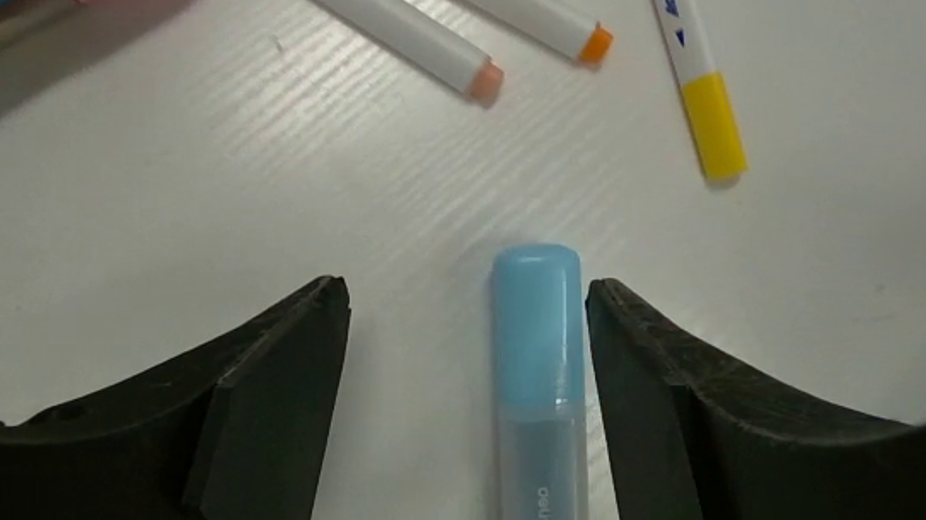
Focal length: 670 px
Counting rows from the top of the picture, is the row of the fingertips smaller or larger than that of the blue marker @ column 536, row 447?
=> The row number is smaller for the fingertips.
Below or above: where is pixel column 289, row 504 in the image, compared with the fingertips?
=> Pixel column 289, row 504 appears below the fingertips in the image.
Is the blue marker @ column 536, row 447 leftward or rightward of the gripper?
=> I'd say right.
